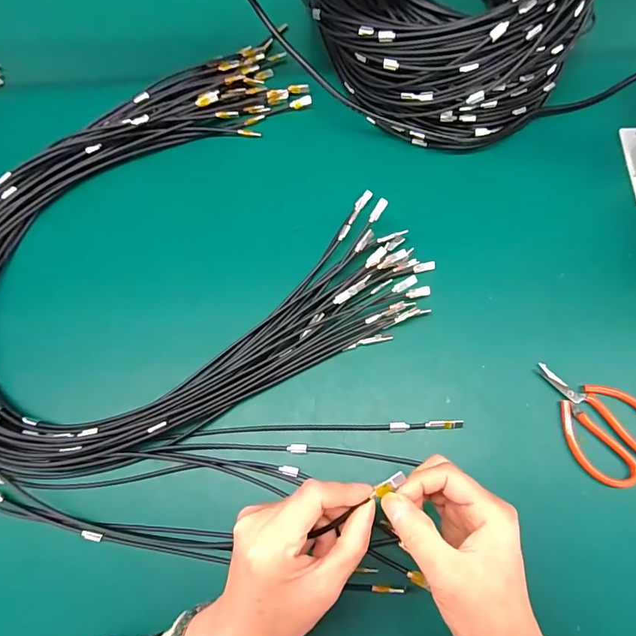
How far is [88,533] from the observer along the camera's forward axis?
35.9 cm

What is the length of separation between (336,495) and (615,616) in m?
0.257

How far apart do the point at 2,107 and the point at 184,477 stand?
534 mm

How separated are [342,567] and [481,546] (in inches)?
3.14

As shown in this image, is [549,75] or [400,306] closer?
[400,306]

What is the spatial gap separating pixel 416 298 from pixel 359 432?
136 millimetres

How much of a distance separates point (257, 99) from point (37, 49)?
338mm

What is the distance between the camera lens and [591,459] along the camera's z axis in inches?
12.85

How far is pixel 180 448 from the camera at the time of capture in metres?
0.379

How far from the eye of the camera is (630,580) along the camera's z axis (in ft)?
0.973

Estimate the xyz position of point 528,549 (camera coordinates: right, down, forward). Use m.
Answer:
(0.173, 0.189, 0.317)

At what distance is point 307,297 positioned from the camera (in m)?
0.403

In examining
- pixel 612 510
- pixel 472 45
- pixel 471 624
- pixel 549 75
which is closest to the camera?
pixel 471 624

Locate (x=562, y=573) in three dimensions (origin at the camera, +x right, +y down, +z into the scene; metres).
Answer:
(0.196, 0.204, 0.306)

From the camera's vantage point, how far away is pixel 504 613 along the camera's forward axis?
8.06 inches

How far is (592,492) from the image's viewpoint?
31.9 cm

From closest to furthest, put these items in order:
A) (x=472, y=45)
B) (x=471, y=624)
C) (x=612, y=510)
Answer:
(x=471, y=624)
(x=612, y=510)
(x=472, y=45)

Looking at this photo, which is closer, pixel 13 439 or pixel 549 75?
pixel 13 439

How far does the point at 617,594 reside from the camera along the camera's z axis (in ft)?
0.965

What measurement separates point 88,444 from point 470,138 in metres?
0.478

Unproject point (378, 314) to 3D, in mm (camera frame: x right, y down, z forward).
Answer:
(61, -2, 393)

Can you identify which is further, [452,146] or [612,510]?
[452,146]

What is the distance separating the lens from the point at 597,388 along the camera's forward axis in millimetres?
344
